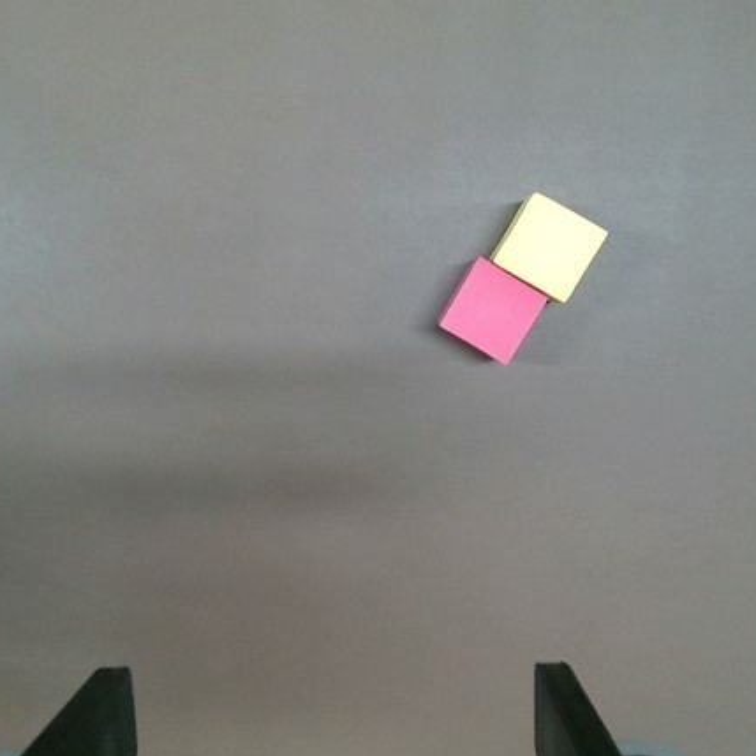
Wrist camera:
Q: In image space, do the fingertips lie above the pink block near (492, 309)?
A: no
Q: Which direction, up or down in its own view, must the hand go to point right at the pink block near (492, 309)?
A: up
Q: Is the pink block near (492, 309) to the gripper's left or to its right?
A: right
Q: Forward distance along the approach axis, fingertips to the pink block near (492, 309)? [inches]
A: 14.1
